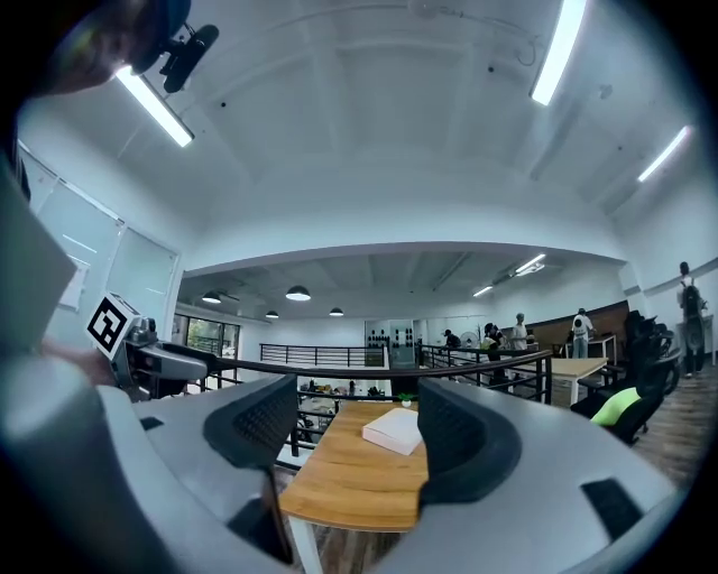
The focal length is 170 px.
<question>What's farther from the viewpoint: the spot at pixel (394, 275) or the spot at pixel (294, 182)?</question>
<answer>spot at pixel (394, 275)</answer>
<question>What's farther from the viewpoint: the spot at pixel (495, 387) or the spot at pixel (463, 181)?</question>
<answer>spot at pixel (463, 181)</answer>
<question>What's farther from the viewpoint: the spot at pixel (348, 364) or the spot at pixel (310, 370)?</question>
<answer>spot at pixel (348, 364)</answer>
<question>How far into the scene is the spot at pixel (442, 172), counting from the camera? Report lengths in centimeters. Number only.</question>
<answer>176</answer>
